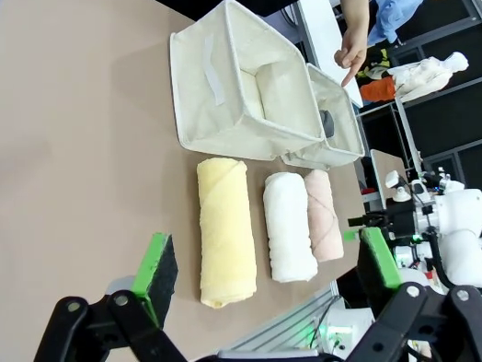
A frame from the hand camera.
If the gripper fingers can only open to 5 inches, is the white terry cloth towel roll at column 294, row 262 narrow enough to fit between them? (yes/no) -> Yes
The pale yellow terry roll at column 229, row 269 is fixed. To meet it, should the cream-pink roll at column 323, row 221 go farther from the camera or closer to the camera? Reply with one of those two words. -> Closer
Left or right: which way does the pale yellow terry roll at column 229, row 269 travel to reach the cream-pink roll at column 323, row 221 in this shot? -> Right
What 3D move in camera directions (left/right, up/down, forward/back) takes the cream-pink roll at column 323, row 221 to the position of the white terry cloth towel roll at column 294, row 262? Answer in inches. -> 3.2 inches to the left, then 1.5 inches down, then 6.5 inches back
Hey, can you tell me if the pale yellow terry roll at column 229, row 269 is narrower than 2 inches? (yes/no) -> No
